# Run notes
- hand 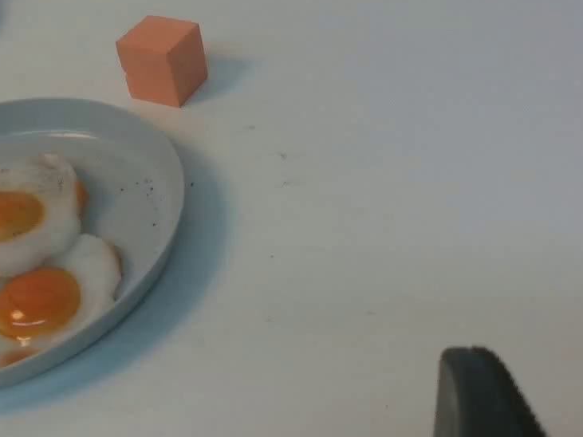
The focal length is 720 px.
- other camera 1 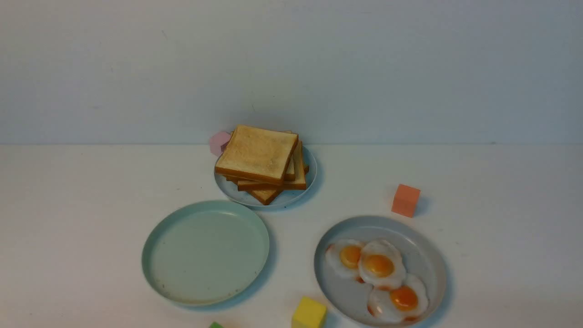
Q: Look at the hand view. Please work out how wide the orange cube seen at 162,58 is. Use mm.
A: 48mm
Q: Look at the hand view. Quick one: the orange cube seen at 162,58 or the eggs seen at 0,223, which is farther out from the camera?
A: the orange cube
